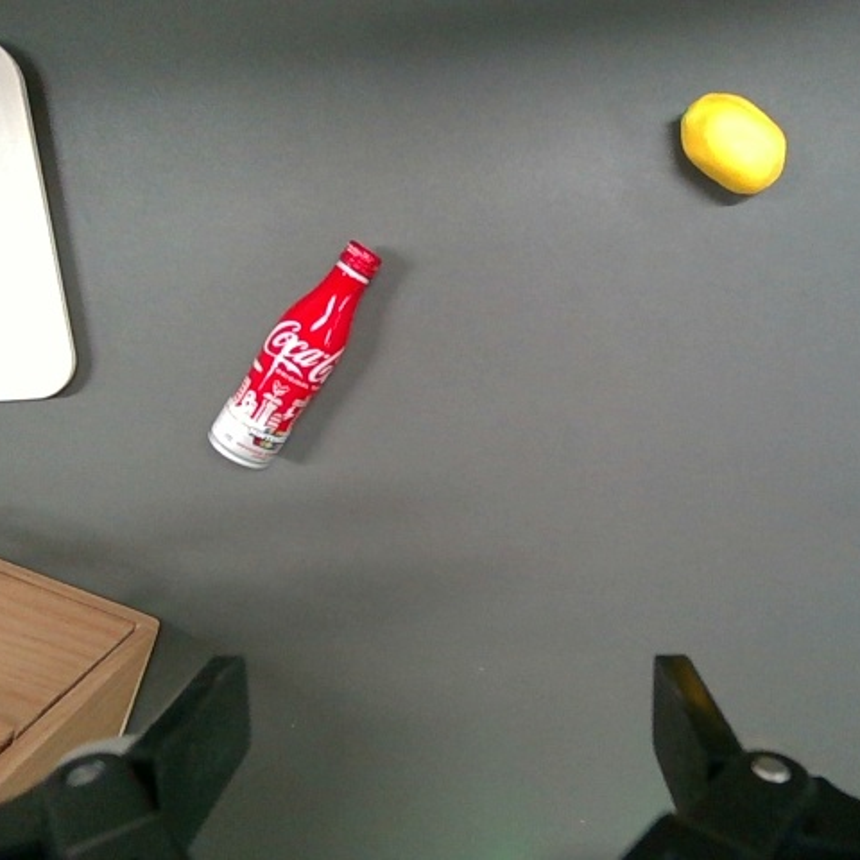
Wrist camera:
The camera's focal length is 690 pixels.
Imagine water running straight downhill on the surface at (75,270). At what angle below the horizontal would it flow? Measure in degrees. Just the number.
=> 0
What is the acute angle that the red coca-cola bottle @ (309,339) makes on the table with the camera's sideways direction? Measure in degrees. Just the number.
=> 54
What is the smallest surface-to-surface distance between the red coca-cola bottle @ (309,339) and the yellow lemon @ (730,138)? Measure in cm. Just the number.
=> 24
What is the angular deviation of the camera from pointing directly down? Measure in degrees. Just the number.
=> 13
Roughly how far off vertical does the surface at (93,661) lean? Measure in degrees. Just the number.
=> 0
